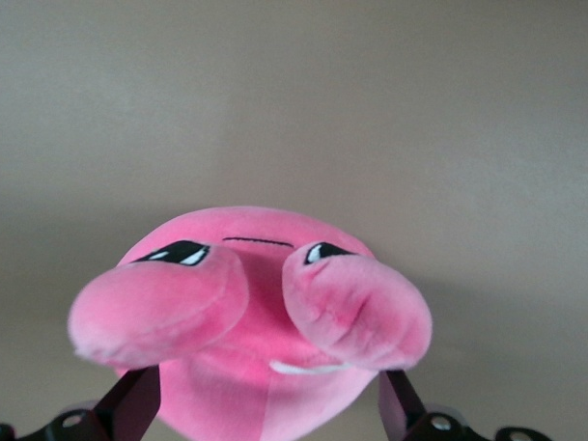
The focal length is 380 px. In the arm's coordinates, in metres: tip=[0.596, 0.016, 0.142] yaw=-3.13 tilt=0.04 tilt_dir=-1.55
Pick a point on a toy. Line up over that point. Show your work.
Toy: pixel (268, 316)
Going straight down, the gripper lands at: (277, 339)
Error right in the picture: about -0.005 m
Error up in the picture: about 0.012 m
Picture right, in the arm's axes = (cos(yaw), sin(yaw)) = (cos(-3.13), sin(-3.13)) = (-1.000, -0.012)
Picture up, in the arm's axes = (-sin(yaw), cos(yaw)) = (0.012, -1.000)
Move = error right * picture right + error up * picture up = -0.005 * (-1.000, -0.012) + 0.012 * (0.012, -1.000) = (0.005, -0.012) m
Goal = tip + move = (0.596, 0.016) + (0.005, -0.012) = (0.601, 0.004) m
Distance to move = sqrt(0.005^2 + (-0.012)^2) = 0.013 m
Already lined up (within 0.02 m)? 0.013 < 0.02, so yes
